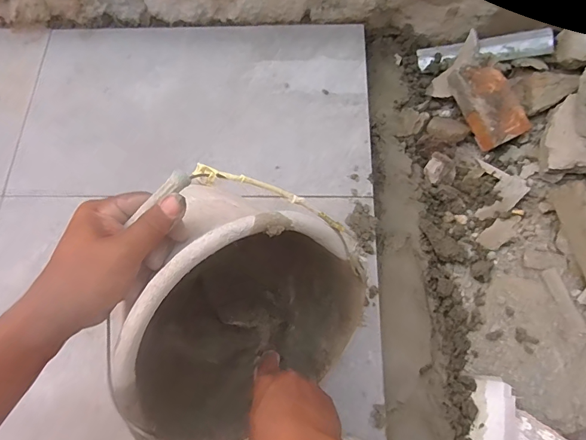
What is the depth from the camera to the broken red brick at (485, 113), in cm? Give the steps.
Edge pixels: (467, 65), (506, 142)
Physical span across the view: about 14.9 cm
Span in pixels = sqrt((506 - 467)^2 + (142 - 65)^2) = 86 px
Focal length: about 400 px
Distance from the camera = focal length * physical span / span in pixels = 400 * 14.9 / 86 = 69.3 cm
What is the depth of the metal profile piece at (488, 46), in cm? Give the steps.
Edge pixels: (416, 62), (554, 40)
Physical span across the view: about 25.7 cm
Span in pixels = sqrt((554 - 416)^2 + (62 - 40)^2) = 140 px
Distance from the camera = focal length * physical span / span in pixels = 400 * 25.7 / 140 = 73.4 cm
